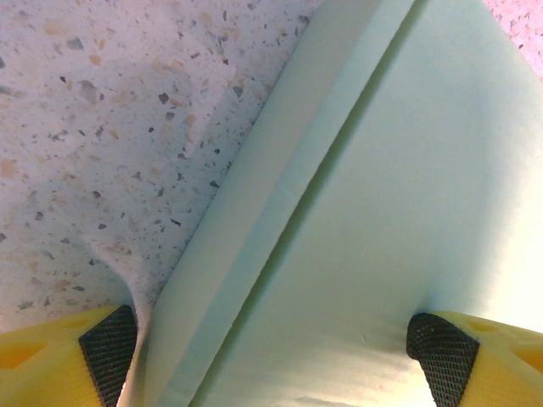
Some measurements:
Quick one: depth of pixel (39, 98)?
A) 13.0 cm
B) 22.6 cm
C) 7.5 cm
C

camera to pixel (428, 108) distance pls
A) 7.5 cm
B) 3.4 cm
A

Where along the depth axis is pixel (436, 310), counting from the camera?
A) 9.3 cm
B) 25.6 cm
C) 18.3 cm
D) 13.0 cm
A

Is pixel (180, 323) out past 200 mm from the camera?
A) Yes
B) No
B

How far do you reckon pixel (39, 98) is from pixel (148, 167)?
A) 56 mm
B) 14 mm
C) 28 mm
C

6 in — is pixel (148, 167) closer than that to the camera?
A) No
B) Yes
B

